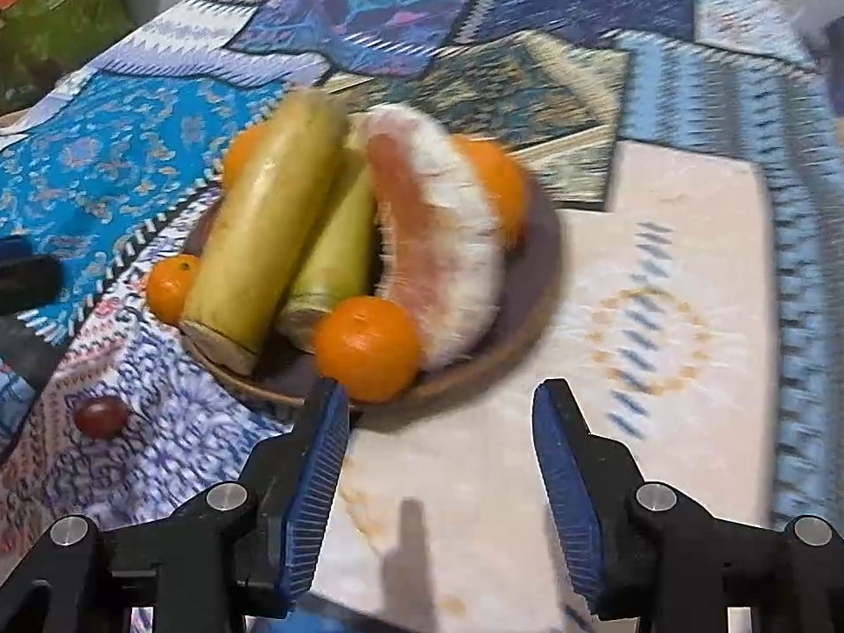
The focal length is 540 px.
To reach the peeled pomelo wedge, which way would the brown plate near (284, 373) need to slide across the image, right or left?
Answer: right
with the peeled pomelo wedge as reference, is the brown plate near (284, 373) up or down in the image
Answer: down
